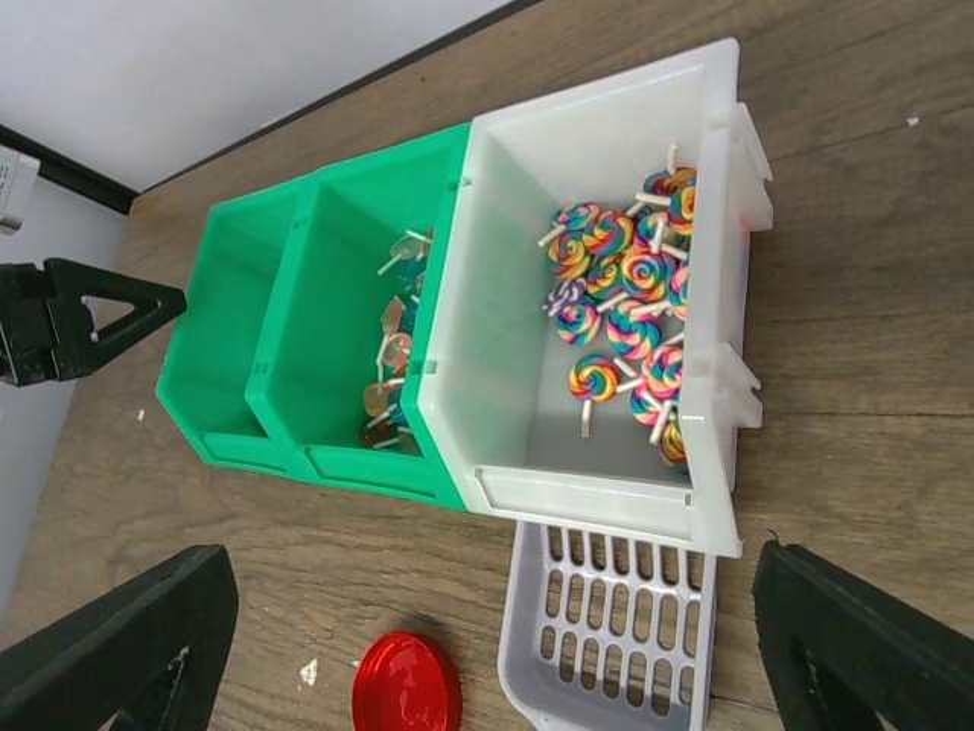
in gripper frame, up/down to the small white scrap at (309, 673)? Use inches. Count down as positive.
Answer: 9.6
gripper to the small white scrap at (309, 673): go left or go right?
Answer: left
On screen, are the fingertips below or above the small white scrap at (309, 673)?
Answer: above
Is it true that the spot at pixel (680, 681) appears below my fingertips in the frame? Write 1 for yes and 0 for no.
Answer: 1
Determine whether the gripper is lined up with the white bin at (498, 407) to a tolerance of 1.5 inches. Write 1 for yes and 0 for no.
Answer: 0
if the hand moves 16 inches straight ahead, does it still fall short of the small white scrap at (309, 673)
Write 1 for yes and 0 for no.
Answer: 0
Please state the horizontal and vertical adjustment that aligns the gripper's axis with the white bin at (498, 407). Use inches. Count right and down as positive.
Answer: 0.1, 2.6
